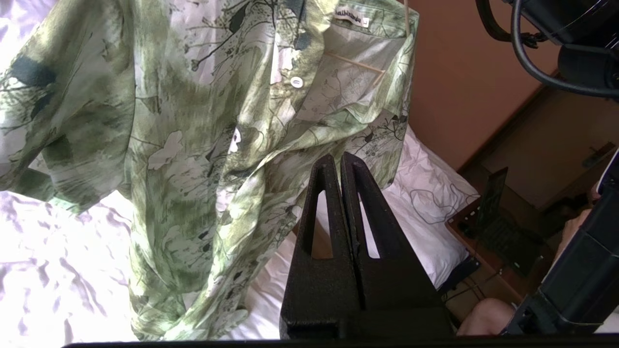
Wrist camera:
Query: I want to know how far the spot at <451, 238> is from the camera.
Result: 1.41 m
Query: Depth estimate for the spot at <421, 213>, please.
Result: 1.45 m
Query: Depth reading at the spot at <428, 88>?
Result: 2.42 m
Query: Relative to the camera, is the spot at <506, 235> nearer than the spot at <75, 291>? Reply YES or NO.
Result: NO
